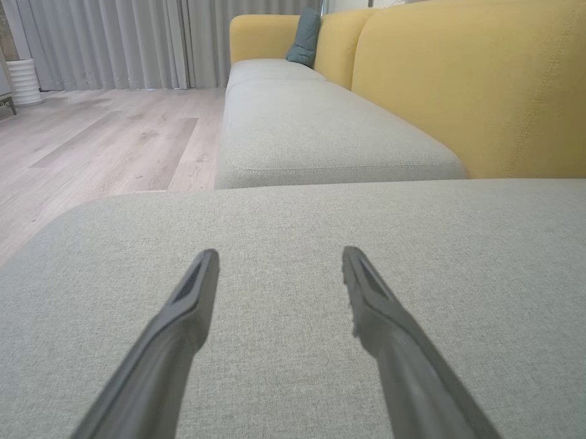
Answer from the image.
Comparing pixel [558, 426] and pixel [360, 192], the more distant object is pixel [360, 192].
The straight-line distance between pixel [396, 98] and pixel [462, 114] is 38.3 centimetres.
In this image, the depth of pixel [28, 268] is roughly 31.1 centimetres.
From where the picture was taken, pixel [396, 98] is about 112.6 centimetres away.
From the lens, pixel [47, 15] is about 293.5 centimetres away.
Between pixel [189, 181] and pixel [462, 114], the greater distance from the camera belongs to pixel [189, 181].
